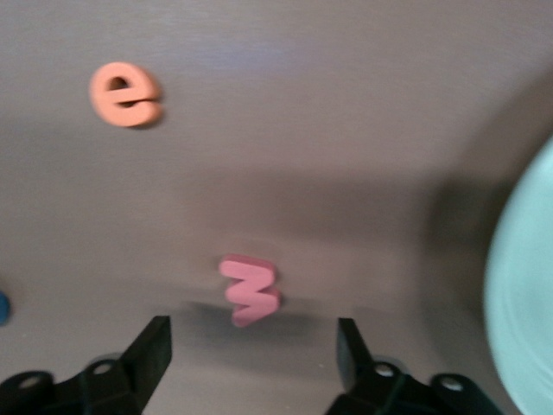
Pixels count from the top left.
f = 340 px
Could you check which is nearer to the camera, the spot at (417, 144) or the spot at (83, 339)?
The spot at (417, 144).
Estimate the distance from the camera to the spot at (508, 267).
About 14.0cm.
Between the spot at (205, 264) and the spot at (417, 144), what's the distance?
About 11.2cm.
I wonder if the spot at (119, 80) is further away from the camera than the spot at (205, 264).
No.
Tell me the distance between the spot at (487, 223) and the spot at (119, 80).
About 17.2cm.
What's the camera's distance to the spot at (148, 43)?
About 13.9cm.
Could you estimate how far the spot at (487, 223) is from the camera?
About 14.8cm.
